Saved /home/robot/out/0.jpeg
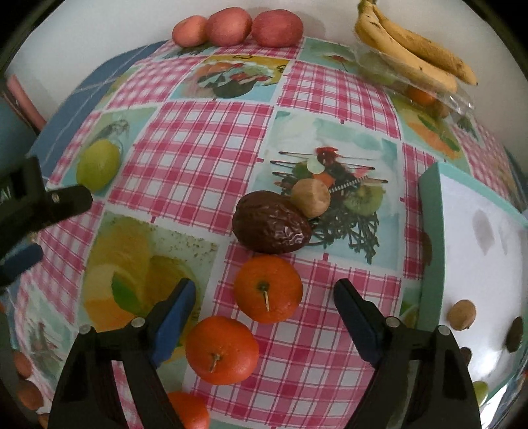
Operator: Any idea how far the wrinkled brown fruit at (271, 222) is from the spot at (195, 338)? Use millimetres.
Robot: 68
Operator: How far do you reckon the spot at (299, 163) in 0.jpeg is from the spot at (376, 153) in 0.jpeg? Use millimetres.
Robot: 68
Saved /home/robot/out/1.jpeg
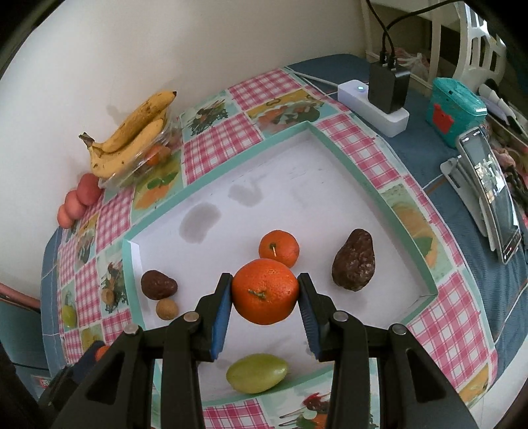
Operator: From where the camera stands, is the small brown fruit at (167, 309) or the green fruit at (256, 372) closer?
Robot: green fruit
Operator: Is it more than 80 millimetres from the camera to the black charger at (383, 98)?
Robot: Yes.
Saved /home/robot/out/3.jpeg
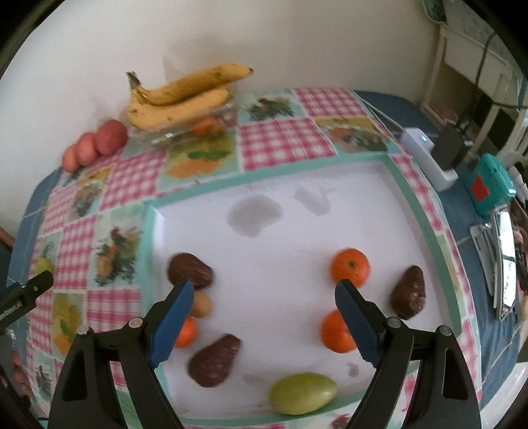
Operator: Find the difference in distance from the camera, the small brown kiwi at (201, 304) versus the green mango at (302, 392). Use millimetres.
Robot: 45
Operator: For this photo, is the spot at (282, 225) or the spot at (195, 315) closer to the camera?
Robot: spot at (195, 315)
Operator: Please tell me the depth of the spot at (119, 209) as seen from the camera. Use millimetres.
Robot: 233
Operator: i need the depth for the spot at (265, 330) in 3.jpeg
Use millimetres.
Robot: 155
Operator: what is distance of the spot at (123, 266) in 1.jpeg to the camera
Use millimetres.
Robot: 206
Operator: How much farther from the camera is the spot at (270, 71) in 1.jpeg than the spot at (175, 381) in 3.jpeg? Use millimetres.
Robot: 201
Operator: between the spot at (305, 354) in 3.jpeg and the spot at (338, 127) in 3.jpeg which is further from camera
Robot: spot at (338, 127) in 3.jpeg
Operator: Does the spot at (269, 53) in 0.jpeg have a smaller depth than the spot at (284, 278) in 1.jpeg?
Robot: No.
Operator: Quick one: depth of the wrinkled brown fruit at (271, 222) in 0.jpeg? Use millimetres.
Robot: 101
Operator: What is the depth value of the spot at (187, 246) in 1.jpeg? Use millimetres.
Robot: 221
